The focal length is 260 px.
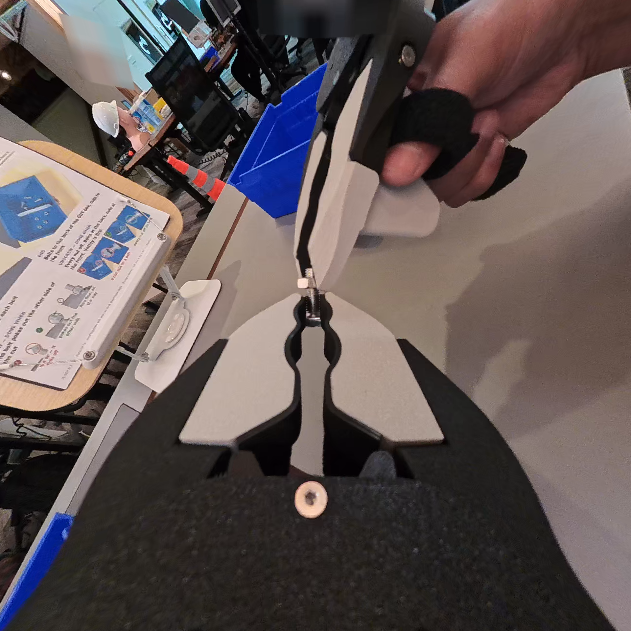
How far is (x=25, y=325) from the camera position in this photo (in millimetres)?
325

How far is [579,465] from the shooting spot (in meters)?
0.16

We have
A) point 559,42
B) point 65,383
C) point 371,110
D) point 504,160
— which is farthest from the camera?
point 65,383

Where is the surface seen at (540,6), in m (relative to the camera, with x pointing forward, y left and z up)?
(0.109, -0.093, 0.127)

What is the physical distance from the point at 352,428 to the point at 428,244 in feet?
0.87

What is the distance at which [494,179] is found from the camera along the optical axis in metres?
0.15

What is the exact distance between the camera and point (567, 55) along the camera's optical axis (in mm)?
131

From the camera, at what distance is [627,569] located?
13.2cm

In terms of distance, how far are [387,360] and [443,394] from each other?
19 mm

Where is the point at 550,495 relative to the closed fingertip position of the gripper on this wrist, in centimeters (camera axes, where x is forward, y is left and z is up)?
(1.4, -14.1, -11.6)

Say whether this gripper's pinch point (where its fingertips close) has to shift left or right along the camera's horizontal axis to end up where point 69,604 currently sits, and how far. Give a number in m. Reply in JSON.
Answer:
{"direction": "left", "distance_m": 0.034}

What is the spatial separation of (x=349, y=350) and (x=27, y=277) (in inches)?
17.90

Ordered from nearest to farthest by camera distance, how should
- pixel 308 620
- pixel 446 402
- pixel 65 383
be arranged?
pixel 308 620 → pixel 446 402 → pixel 65 383

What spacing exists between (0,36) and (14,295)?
801.9 centimetres

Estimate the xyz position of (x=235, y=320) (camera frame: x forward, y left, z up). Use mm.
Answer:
(426, 128, -8)

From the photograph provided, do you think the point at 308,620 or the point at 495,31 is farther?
the point at 495,31

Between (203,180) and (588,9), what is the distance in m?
2.05

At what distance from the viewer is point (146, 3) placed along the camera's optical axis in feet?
14.74

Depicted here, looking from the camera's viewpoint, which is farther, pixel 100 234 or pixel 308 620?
pixel 100 234

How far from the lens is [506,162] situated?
0.510ft

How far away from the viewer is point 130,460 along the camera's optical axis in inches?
2.31

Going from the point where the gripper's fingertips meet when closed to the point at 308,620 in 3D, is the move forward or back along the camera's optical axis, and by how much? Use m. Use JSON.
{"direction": "back", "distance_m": 0.107}

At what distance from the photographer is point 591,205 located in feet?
0.70

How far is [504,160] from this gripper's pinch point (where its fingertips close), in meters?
0.14

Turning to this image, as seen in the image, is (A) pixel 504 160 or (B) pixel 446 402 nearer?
(B) pixel 446 402

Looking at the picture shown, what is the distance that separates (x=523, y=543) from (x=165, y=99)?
3.02 metres

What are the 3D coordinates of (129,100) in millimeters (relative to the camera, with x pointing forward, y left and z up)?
(4579, 3215, 3715)
